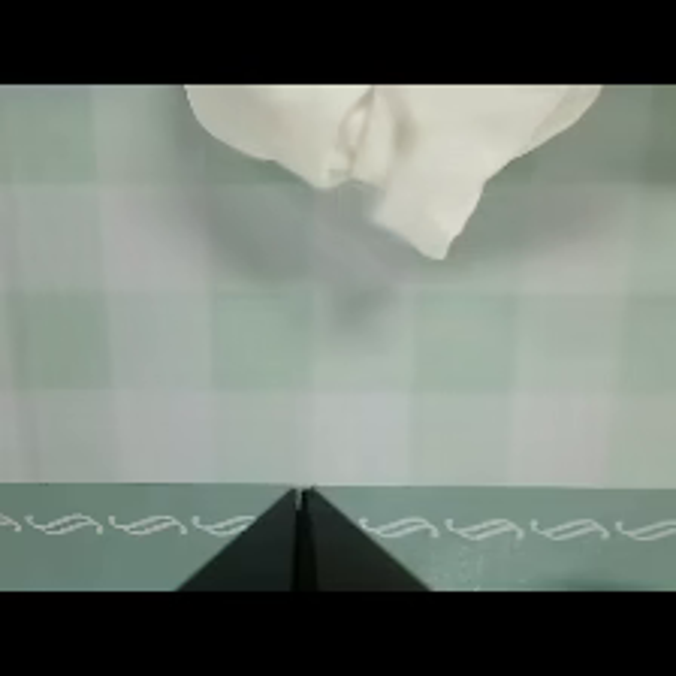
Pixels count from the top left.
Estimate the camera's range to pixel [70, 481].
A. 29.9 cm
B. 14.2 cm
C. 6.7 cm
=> A
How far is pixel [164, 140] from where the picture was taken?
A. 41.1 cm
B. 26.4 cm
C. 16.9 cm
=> B
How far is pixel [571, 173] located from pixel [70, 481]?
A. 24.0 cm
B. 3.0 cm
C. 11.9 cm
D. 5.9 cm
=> A
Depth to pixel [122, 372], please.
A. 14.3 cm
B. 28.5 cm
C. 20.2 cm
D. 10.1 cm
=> B
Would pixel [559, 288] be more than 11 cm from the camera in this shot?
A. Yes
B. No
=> A
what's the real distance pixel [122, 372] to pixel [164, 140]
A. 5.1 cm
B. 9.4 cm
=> B
